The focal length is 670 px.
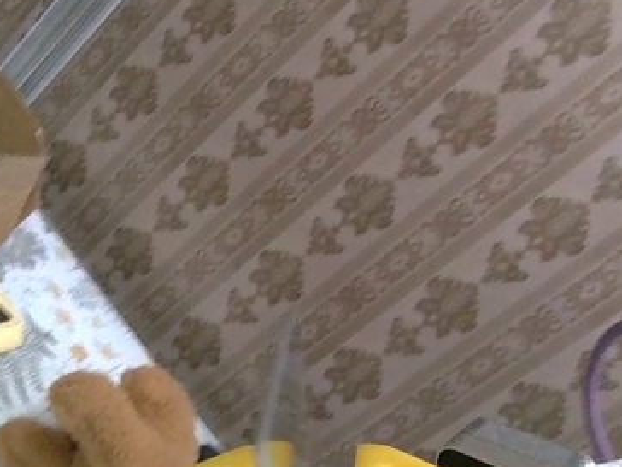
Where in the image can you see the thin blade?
(281, 399)

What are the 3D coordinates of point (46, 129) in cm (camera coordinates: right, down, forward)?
(-33.9, -13.4, 84.5)

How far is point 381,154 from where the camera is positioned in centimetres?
72.0

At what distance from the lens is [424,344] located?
72.8cm

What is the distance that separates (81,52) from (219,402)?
1.524 ft

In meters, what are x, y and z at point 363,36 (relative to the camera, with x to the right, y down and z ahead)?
(0.055, -0.209, 0.711)

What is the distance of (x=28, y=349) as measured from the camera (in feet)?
2.030

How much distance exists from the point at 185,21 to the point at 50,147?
0.245 meters

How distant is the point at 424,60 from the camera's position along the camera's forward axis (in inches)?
27.38

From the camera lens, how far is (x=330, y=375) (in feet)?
2.508

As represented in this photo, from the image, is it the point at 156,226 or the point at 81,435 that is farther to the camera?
the point at 156,226

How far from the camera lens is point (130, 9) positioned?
0.790m

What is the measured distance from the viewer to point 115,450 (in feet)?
1.571

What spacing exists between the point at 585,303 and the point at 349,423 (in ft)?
0.948

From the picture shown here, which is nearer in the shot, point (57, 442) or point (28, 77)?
point (57, 442)

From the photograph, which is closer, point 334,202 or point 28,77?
point 334,202

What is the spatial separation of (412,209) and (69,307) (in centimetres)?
38.1

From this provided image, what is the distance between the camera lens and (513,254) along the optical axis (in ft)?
2.268
